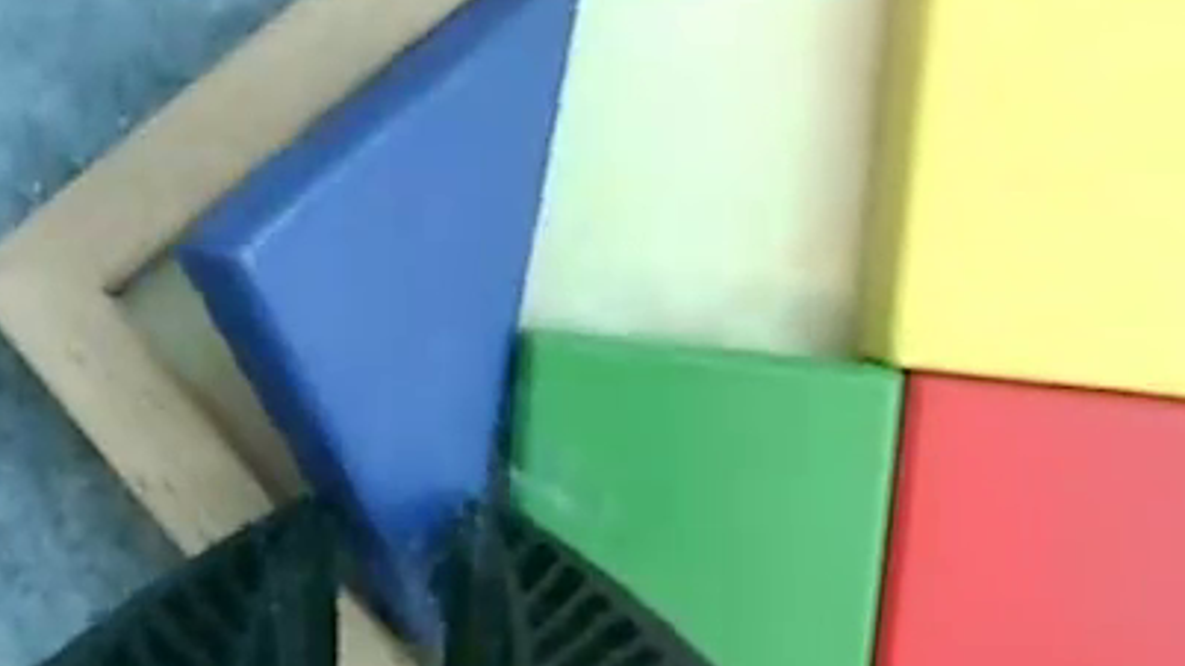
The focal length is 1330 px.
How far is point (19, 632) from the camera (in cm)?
13.5
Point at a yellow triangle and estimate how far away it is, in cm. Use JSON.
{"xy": [1100, 116], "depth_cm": 12.7}
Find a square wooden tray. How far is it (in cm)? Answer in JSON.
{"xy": [75, 360], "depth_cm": 12.6}
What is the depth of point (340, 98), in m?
0.126
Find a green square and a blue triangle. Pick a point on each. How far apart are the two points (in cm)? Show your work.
Green square: at (703, 484), depth ~ 12.6 cm
Blue triangle: at (393, 266), depth ~ 11.7 cm
Offset across the image ~ 3.6 cm
Depth offset = 12.6 - 11.7 = 0.9 cm
Straight-line distance = sqrt(offset across the image**2 + depth offset**2) = sqrt(3.6**2 + 0.9**2) = 3.7 cm
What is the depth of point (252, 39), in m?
0.134
